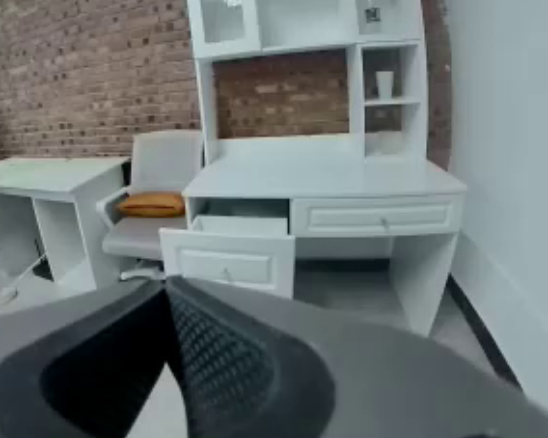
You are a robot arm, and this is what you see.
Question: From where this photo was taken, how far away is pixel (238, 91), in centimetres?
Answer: 146.5 cm

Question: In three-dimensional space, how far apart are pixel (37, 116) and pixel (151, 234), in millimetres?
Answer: 1285 mm

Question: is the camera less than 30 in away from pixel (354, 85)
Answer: no

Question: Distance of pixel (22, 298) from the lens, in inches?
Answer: 53.5 in

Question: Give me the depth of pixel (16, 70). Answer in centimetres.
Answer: 134.6 cm

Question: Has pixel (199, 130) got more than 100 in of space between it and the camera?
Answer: no

